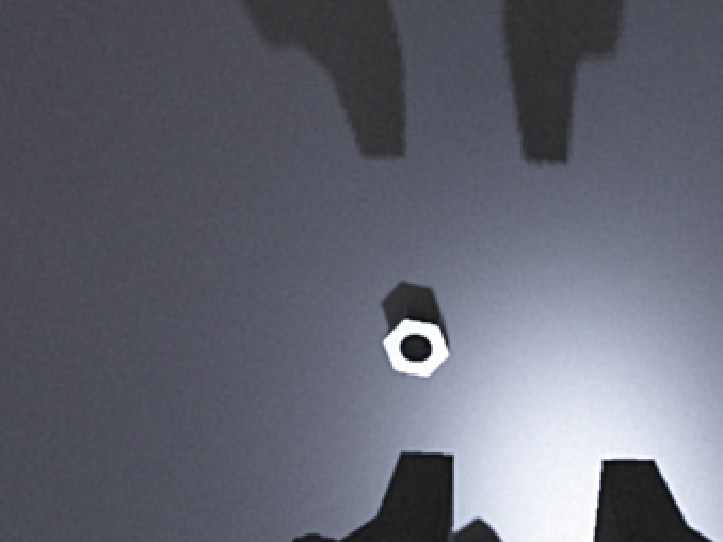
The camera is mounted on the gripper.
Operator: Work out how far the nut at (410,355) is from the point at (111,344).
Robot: 3.6 inches
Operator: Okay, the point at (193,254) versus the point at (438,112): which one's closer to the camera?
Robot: The point at (438,112)
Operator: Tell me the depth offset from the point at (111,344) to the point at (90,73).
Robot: -1.2 inches
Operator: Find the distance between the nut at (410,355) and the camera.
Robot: 7.9 inches
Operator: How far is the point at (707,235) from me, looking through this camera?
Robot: 6.9 inches
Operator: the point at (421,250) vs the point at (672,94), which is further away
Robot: The point at (421,250)
